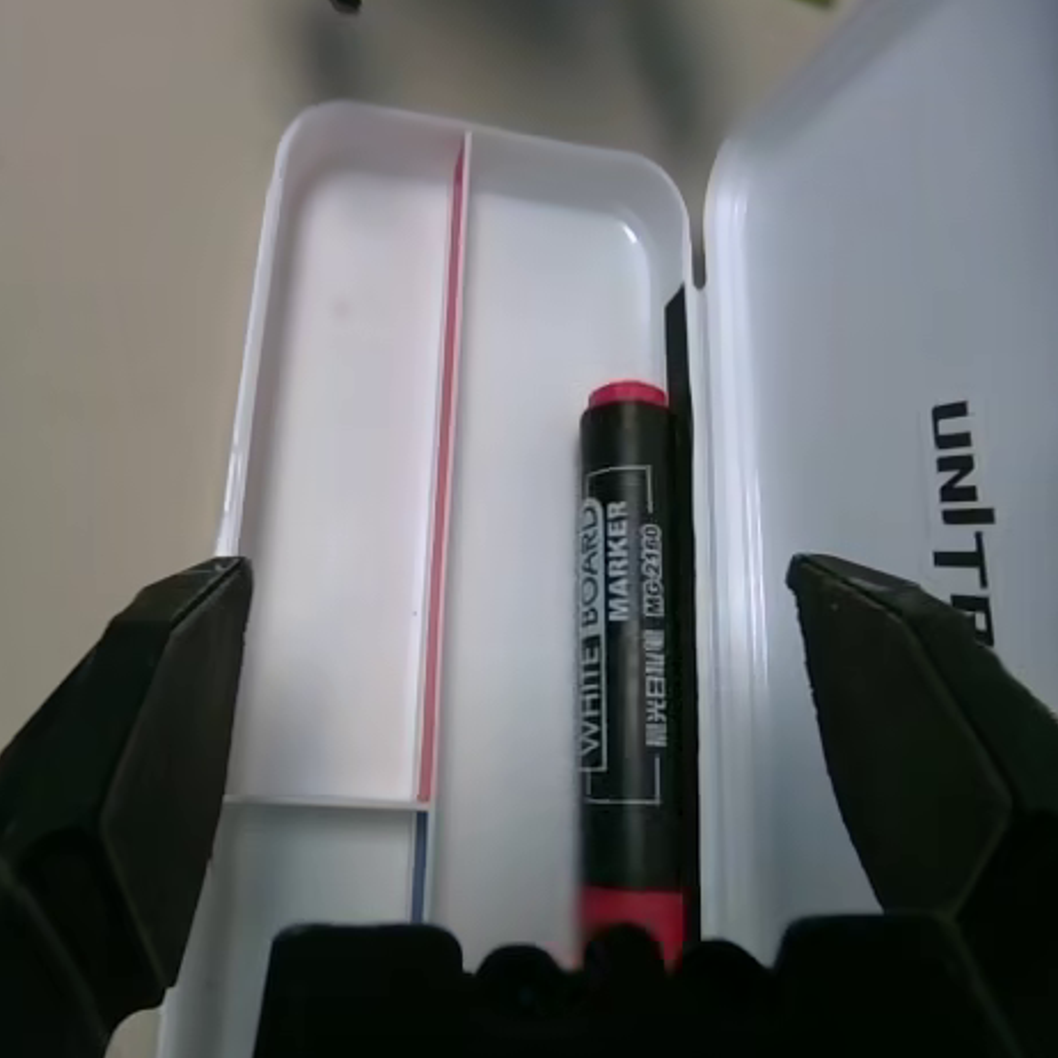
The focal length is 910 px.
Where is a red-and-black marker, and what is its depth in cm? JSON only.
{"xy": [628, 708], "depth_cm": 16.4}
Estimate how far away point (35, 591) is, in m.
0.161
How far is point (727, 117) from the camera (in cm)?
22.4
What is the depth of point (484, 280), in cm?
19.5
